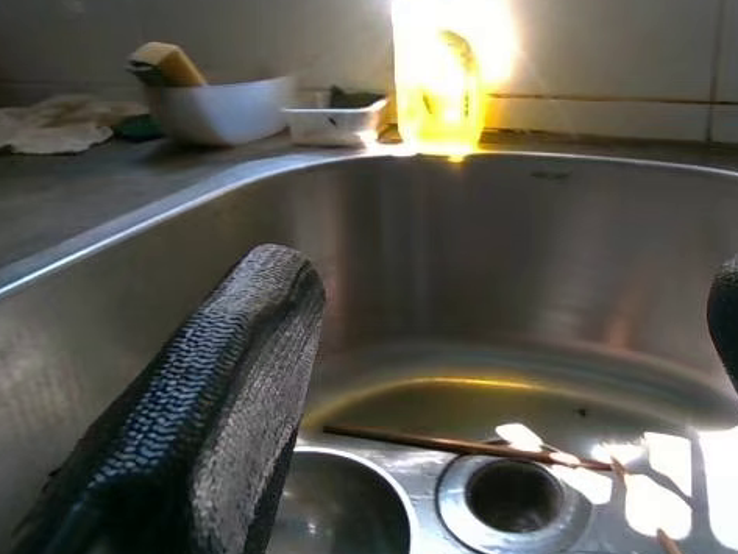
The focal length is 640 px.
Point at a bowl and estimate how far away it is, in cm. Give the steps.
Pixel: (233, 113)
Edge pixels: (221, 85), (226, 145)
Size in the image = sqrt((226 - 221)^2 + (145 - 85)^2) = 60 px
Real size ≈ 5.4 cm
Distance = focal length * real size / size in the image = 640 * 5.4 / 60 = 57.6 cm
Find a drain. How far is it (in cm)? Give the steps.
Pixel: (503, 506)
Edge pixels: (437, 497), (587, 522)
Size in the image = sqrt((587 - 437)^2 + (522 - 497)^2) = 152 px
Real size ≈ 10.5 cm
Distance = focal length * real size / size in the image = 640 * 10.5 / 152 = 44.2 cm
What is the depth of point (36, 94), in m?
0.77
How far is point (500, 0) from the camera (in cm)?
54.6
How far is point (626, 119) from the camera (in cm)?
54.3
